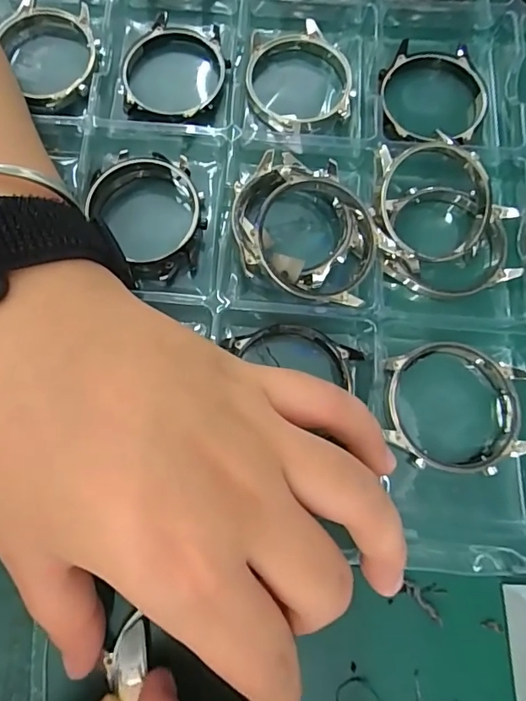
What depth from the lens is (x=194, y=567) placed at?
4.52 inches

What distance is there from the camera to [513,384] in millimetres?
191

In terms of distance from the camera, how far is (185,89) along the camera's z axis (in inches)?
8.25

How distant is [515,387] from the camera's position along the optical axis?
0.19m

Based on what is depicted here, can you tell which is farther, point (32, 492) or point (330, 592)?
point (330, 592)

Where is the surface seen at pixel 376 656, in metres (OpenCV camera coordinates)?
(0.037, 0.101, 0.180)

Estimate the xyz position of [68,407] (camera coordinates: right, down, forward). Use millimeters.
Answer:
(-46, 13, 114)

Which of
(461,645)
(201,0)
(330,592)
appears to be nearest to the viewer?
(330,592)

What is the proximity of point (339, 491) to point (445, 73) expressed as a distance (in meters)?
0.19

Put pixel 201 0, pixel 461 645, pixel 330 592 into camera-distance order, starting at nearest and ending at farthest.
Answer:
pixel 330 592 < pixel 461 645 < pixel 201 0

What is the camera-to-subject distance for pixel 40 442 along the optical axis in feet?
0.36

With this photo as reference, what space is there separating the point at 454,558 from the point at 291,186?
0.470ft

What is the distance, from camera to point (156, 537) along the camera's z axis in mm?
114

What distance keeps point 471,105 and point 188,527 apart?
211 mm

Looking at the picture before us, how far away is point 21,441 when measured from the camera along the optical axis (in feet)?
0.36

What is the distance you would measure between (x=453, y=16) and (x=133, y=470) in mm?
242

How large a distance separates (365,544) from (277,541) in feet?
0.12

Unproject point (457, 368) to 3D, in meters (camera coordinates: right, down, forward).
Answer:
(0.074, 0.006, 0.198)

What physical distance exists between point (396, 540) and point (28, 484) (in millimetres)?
102

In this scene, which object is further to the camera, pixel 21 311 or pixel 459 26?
pixel 459 26

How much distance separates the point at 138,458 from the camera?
116mm

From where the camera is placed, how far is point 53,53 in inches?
8.23

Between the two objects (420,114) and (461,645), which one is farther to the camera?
(420,114)
